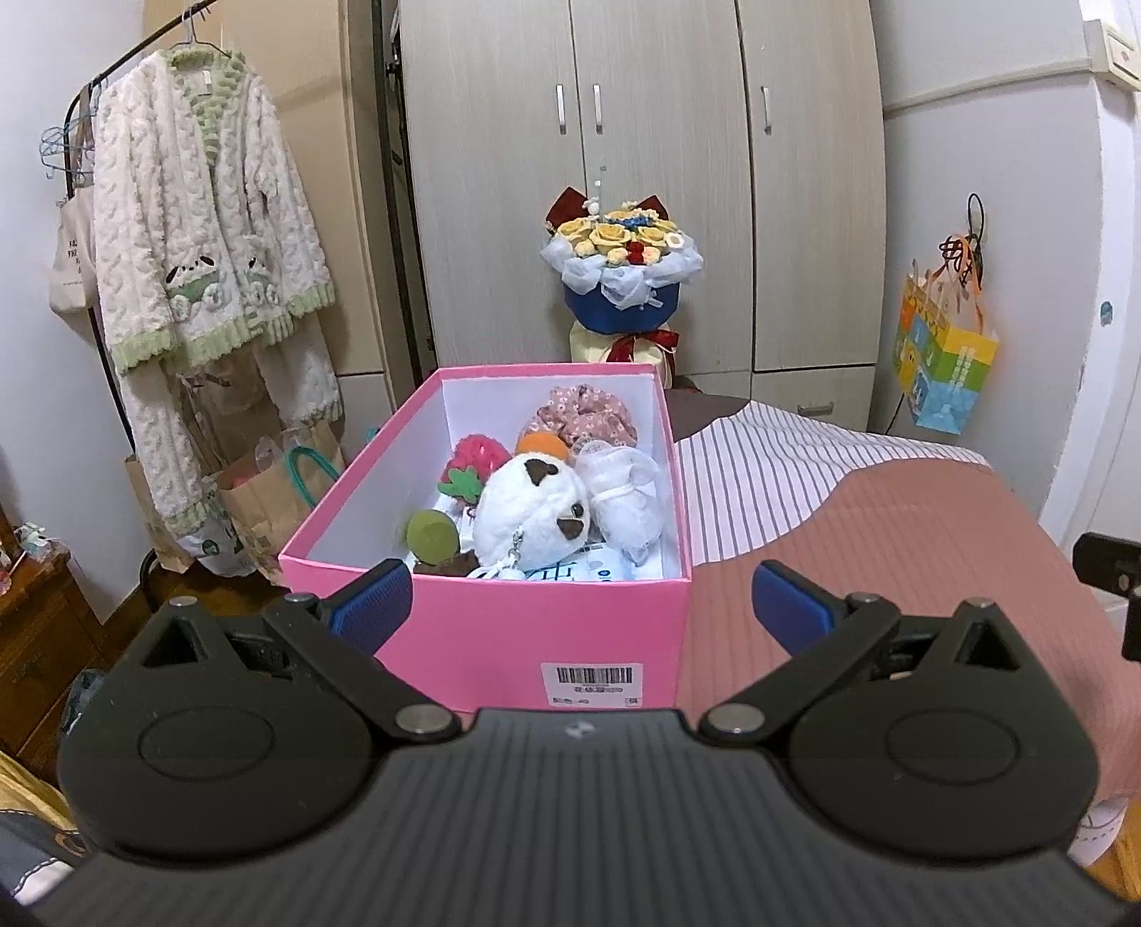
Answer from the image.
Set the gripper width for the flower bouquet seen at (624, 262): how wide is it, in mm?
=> 254mm
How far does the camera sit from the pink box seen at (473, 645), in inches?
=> 9.6in
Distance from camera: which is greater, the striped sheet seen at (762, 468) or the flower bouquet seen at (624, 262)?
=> The flower bouquet
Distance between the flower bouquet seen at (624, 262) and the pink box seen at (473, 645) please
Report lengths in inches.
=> 27.1in
